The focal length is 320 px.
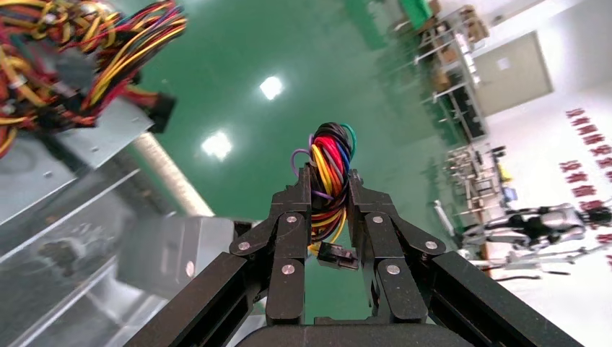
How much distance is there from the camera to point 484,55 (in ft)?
15.159

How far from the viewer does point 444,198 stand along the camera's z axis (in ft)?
12.346

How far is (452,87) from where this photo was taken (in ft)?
14.934

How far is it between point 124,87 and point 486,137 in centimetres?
540.6

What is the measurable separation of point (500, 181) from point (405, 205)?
1879mm

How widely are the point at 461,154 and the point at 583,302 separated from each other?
206.9 cm

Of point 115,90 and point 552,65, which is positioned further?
point 552,65

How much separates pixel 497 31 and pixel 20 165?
5505mm

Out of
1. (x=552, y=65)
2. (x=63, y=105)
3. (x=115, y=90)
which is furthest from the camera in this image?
(x=552, y=65)

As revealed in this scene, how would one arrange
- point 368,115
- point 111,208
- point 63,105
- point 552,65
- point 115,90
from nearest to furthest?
point 63,105 → point 115,90 → point 111,208 → point 368,115 → point 552,65

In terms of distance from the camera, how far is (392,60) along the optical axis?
3.749 meters

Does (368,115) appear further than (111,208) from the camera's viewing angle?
Yes

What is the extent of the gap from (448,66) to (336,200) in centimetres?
503.4

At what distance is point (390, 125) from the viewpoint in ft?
10.530

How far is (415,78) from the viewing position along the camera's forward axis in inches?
166.55

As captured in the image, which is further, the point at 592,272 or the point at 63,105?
the point at 592,272

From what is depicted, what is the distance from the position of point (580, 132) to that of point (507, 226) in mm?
2298

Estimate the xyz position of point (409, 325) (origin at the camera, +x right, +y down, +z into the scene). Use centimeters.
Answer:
(2.0, 3.0, 6.3)

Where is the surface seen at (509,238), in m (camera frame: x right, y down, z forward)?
(1.850, 0.570, 2.869)

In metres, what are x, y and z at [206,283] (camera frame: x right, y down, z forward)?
(-0.026, 0.028, 0.081)

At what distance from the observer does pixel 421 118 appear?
4.024 metres

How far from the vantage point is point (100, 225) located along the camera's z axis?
37.0 centimetres

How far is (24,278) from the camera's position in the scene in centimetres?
31.1
